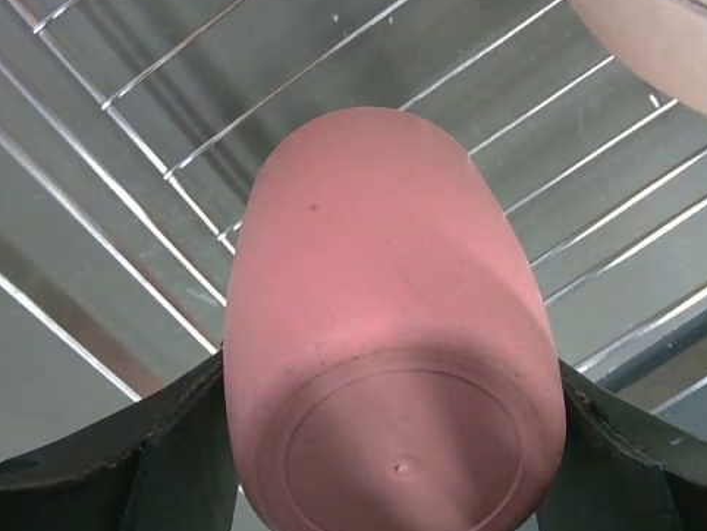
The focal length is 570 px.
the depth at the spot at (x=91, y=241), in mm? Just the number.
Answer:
242
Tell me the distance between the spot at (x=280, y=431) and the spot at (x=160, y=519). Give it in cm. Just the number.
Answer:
2.1
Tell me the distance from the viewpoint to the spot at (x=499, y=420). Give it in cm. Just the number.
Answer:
8.7
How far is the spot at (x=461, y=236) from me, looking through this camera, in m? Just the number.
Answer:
0.099
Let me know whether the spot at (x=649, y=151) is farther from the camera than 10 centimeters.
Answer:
Yes
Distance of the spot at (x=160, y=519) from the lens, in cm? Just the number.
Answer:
8.4
